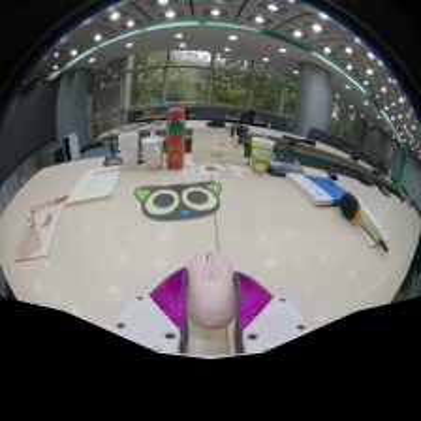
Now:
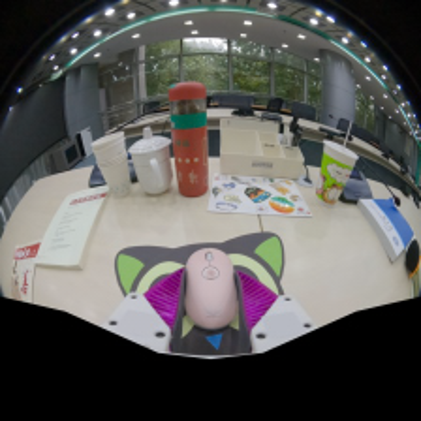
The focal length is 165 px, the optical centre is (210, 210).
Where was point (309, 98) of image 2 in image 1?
[286, 110]
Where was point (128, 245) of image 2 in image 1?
[140, 185]
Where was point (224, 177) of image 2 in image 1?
[193, 162]
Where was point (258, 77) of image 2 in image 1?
[237, 90]
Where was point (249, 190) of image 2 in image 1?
[207, 167]
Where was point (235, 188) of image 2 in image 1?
[199, 167]
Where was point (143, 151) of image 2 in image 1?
[149, 142]
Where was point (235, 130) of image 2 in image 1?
[202, 135]
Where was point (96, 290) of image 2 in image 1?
[122, 203]
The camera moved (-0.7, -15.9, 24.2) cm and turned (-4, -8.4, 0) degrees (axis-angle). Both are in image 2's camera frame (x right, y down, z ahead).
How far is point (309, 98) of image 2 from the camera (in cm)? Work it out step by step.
In image 1: (286, 110)
Lens distortion: too large to triangulate
Estimated depth ≈ 366.1 cm
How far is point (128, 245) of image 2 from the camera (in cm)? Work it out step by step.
In image 1: (140, 185)
Lens distortion: too large to triangulate
Estimated depth ≈ 23.7 cm
